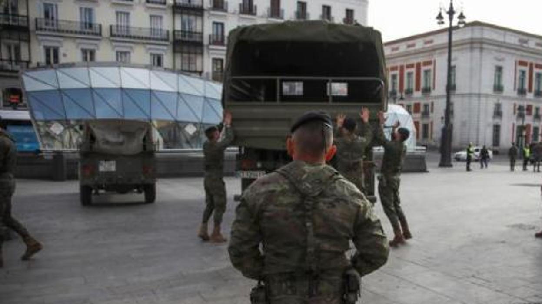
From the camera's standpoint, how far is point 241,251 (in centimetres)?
258

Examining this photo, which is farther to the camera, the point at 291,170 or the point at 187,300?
the point at 187,300

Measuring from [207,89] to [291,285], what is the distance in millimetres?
26914

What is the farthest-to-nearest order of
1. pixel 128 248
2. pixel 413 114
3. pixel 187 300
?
pixel 413 114
pixel 128 248
pixel 187 300

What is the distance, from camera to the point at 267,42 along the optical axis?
938cm

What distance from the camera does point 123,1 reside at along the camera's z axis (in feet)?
156

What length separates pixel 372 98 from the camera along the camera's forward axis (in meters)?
9.58

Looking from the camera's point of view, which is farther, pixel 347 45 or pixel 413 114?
pixel 413 114

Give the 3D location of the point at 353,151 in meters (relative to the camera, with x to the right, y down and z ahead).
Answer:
(1.27, -0.01, 7.61)

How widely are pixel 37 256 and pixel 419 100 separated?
58408 millimetres

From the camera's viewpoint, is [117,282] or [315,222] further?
[117,282]

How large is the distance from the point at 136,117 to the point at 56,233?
15.9 meters

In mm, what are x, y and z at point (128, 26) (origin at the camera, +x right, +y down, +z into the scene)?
(-13894, -12178, 48094)

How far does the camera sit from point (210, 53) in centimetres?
5119

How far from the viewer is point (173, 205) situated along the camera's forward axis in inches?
464

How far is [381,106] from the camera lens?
8531 mm

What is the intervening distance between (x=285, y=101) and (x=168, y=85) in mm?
17890

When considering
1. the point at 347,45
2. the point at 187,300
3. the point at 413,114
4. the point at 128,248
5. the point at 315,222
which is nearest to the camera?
the point at 315,222

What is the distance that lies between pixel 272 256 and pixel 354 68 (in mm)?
7766

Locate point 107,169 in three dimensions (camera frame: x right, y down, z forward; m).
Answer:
(-3.79, 0.40, 11.42)

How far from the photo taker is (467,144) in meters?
55.2

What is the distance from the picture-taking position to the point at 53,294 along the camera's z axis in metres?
5.46

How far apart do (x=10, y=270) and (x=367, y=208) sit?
548cm
